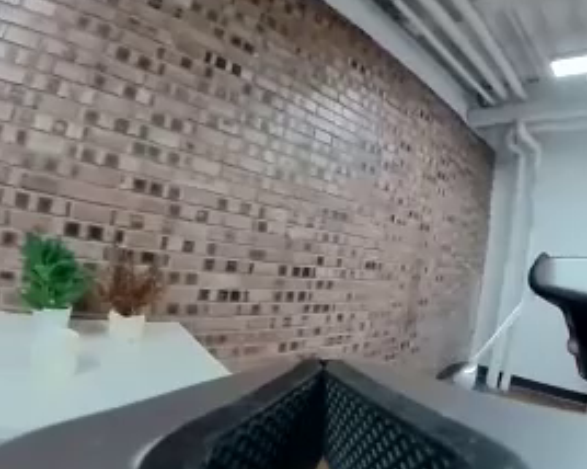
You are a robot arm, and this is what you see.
[request] For this image, determine the depth of the cup near (55, 358). Measure in feet. Answer in JSON.
[reply] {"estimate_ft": 2.1}
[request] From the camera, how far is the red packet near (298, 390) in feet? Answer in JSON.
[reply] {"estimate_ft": null}
